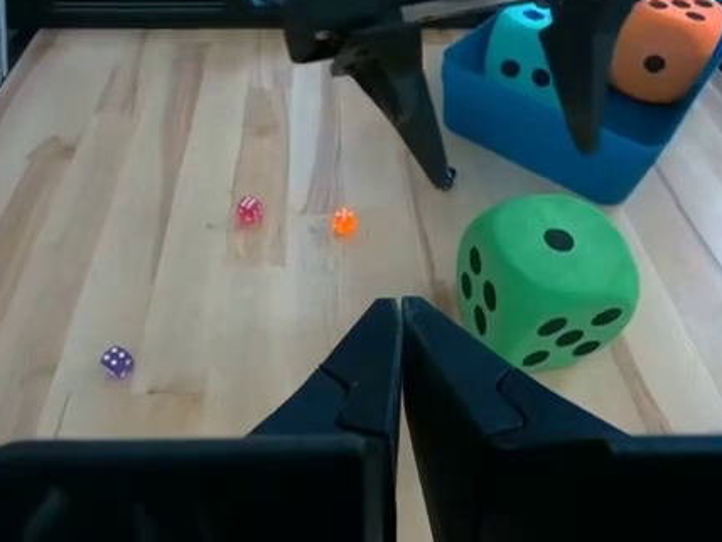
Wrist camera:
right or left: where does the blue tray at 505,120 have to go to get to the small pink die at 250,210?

left

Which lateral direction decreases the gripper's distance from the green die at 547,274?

right

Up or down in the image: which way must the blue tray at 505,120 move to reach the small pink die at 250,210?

down

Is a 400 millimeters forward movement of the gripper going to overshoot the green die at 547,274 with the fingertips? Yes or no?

yes

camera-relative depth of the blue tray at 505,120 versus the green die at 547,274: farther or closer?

farther

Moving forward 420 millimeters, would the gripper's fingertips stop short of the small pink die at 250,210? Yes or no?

no

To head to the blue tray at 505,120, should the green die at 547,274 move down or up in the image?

up

